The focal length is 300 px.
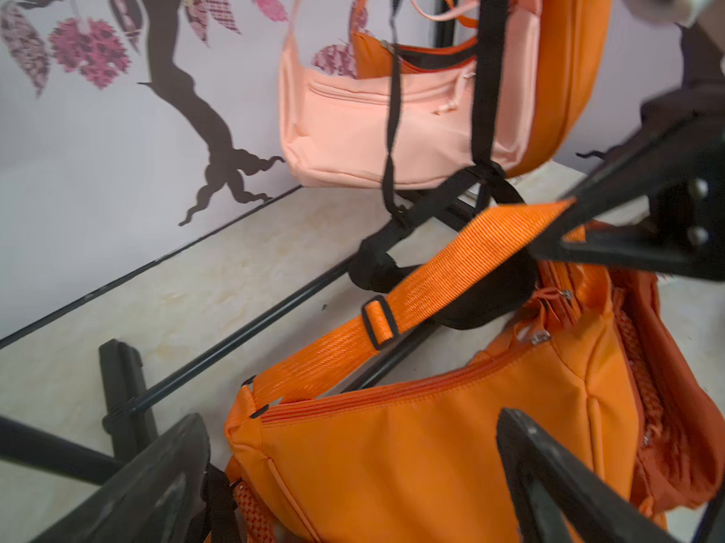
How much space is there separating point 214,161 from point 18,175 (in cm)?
27.4

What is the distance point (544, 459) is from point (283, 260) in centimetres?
49.9

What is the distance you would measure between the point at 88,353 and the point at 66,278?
0.159 m

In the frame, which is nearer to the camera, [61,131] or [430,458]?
[430,458]

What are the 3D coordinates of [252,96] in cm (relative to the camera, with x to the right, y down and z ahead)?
(-21.4, -31.9, 56.8)

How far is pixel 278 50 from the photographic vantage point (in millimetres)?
559

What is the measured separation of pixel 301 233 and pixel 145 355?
308mm

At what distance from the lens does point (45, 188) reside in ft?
1.409

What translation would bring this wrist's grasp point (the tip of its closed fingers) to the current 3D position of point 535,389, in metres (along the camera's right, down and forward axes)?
(0.108, 0.019, 0.093)

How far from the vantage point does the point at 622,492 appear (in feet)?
0.577

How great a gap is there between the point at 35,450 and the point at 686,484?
20.21 inches

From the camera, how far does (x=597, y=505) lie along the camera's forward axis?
6.4 centimetres

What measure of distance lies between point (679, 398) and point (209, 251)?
66.0 cm

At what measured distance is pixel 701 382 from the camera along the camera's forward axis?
0.368m

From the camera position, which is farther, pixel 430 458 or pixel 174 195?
pixel 174 195

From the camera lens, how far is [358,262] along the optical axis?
312 millimetres

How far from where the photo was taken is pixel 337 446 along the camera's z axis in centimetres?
23.5

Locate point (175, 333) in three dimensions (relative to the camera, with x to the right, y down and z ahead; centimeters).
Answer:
(-28.6, 8.7, 45.3)

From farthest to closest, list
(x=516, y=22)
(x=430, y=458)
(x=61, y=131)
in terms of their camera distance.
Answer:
1. (x=61, y=131)
2. (x=516, y=22)
3. (x=430, y=458)

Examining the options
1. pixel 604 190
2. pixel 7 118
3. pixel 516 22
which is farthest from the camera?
pixel 7 118

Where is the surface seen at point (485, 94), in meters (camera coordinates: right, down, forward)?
(0.092, -0.125, 0.229)

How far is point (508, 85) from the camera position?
29.2 cm

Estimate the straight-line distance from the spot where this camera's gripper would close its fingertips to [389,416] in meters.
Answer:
0.141

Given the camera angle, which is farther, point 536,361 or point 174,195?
point 174,195

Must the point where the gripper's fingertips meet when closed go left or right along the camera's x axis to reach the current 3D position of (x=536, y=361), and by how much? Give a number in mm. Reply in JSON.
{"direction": "right", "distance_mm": 109}

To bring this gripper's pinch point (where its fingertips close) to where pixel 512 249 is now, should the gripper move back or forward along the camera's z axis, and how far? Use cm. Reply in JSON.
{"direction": "forward", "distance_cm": 6.7}

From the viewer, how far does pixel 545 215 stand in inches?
6.30
